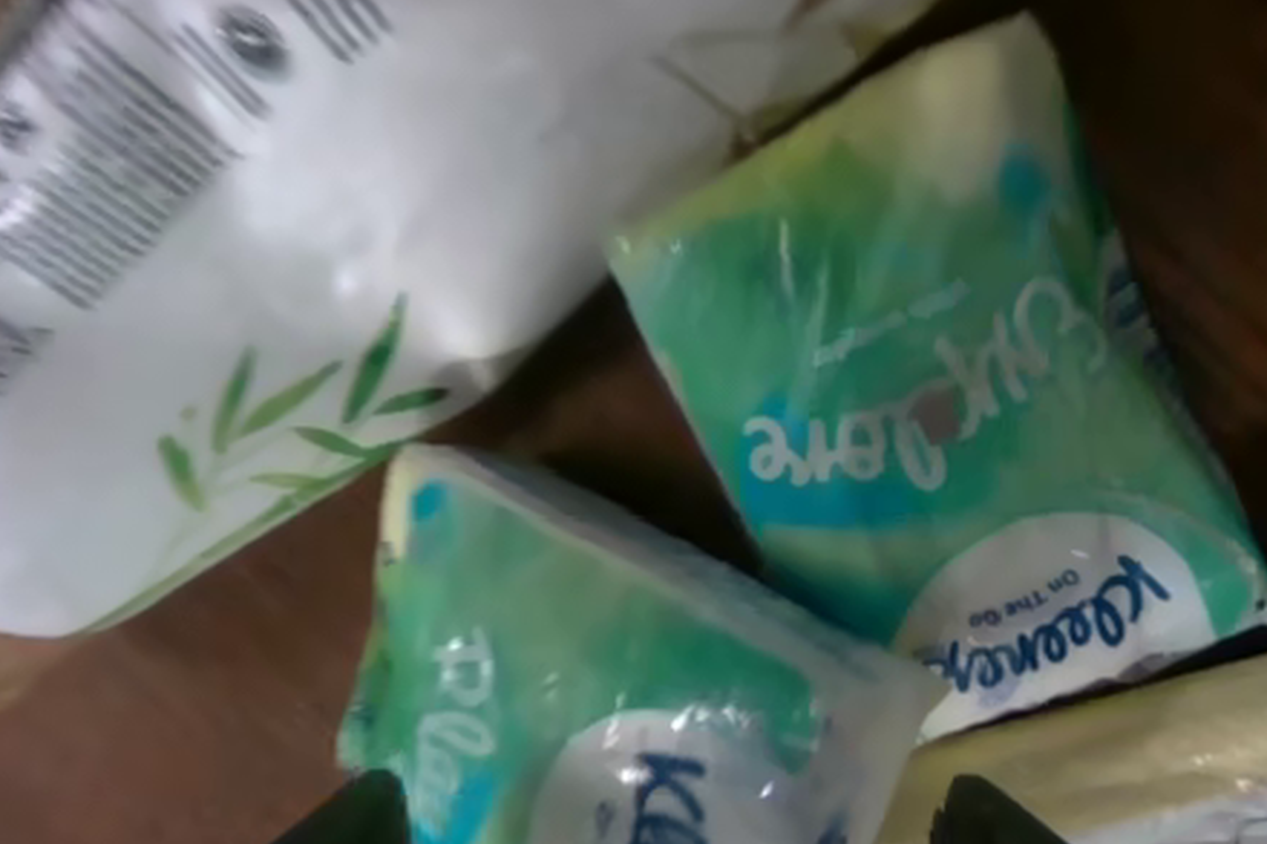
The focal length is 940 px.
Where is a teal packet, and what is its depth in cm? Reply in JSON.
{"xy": [885, 295], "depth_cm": 9.7}
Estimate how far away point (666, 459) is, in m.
0.140
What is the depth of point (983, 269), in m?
0.096
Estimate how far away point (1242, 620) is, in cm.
10.5
